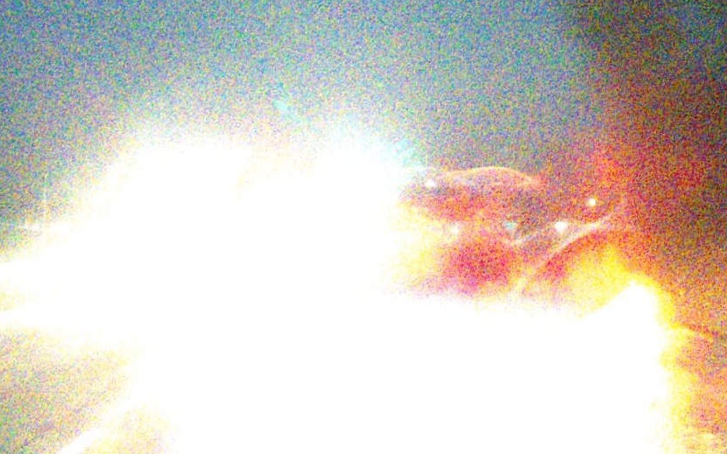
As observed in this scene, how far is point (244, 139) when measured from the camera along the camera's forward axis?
5812 mm

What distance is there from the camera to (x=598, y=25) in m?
41.0

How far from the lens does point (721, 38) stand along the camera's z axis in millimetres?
33603

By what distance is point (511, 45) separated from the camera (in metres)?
5.83

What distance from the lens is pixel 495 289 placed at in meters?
5.84

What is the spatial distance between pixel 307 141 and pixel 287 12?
518mm

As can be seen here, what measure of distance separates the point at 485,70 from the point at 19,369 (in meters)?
10.3

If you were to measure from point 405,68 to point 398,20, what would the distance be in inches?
10.0

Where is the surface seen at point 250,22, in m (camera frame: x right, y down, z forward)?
(-0.45, -0.78, 5.68)

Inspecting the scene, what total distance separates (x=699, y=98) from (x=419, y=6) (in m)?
33.1

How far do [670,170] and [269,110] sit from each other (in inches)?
1334

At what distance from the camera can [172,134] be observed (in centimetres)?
589

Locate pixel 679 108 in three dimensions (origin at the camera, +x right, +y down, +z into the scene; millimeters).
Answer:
(8450, -3029, 37668)

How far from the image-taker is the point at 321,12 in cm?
574

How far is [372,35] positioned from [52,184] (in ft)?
86.8

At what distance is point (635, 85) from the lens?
39.7m

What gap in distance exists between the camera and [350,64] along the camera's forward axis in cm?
590

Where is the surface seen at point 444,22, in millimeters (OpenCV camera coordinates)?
(336, -813, 5872)
